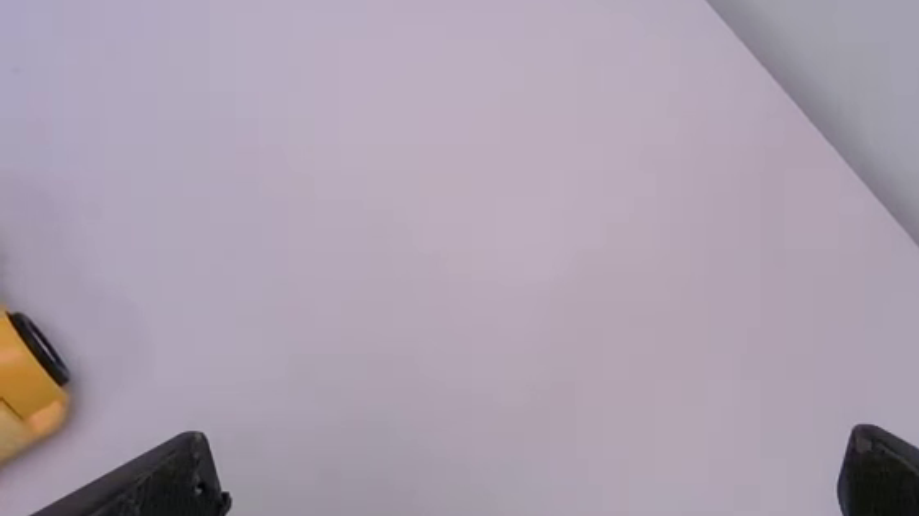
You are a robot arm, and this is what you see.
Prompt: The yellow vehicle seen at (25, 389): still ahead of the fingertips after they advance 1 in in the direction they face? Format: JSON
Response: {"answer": true}

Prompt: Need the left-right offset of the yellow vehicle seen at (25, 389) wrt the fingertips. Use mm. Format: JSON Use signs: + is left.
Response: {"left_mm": 145}

